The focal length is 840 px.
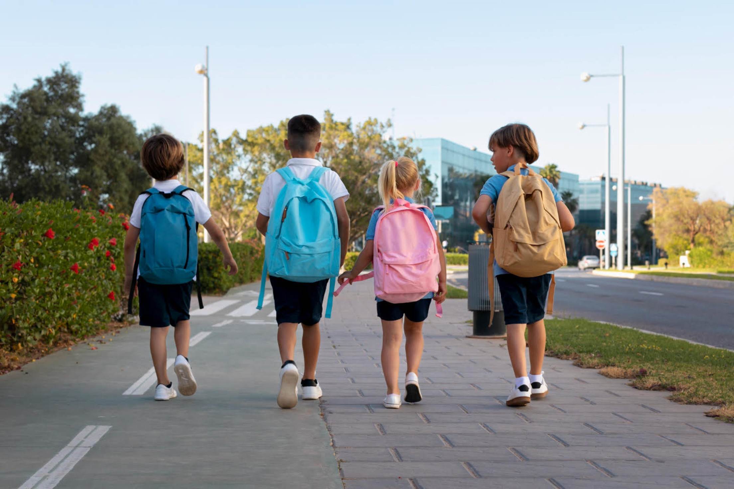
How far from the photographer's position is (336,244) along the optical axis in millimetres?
5637

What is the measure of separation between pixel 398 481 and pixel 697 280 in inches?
1211

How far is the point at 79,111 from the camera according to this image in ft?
158

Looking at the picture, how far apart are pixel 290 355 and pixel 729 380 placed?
361 cm

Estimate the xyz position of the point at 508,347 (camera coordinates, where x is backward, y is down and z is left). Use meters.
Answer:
(-5.80, 0.72, -0.98)

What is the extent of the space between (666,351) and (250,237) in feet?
117

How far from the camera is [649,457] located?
14.0 feet

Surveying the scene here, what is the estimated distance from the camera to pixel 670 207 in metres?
76.7

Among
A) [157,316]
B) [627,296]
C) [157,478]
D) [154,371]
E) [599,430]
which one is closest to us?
[157,478]

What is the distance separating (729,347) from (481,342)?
3144 millimetres

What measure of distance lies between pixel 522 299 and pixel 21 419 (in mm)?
3364

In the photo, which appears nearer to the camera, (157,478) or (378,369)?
(157,478)

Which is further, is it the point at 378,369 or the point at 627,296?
the point at 627,296

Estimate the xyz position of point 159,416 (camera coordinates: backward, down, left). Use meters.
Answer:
(-5.32, 1.09, 1.32)

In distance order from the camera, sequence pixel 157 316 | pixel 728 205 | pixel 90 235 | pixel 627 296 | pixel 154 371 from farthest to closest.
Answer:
1. pixel 728 205
2. pixel 627 296
3. pixel 90 235
4. pixel 154 371
5. pixel 157 316

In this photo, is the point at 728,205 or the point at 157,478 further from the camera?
the point at 728,205

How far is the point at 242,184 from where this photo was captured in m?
47.8

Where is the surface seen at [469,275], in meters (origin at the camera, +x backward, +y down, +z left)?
(-10.39, 0.39, -1.27)

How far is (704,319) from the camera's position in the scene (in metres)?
15.0

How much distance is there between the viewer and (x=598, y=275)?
4375 cm

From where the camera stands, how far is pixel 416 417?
5.34 metres

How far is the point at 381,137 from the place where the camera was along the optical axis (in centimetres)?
4772

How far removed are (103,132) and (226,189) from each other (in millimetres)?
7866
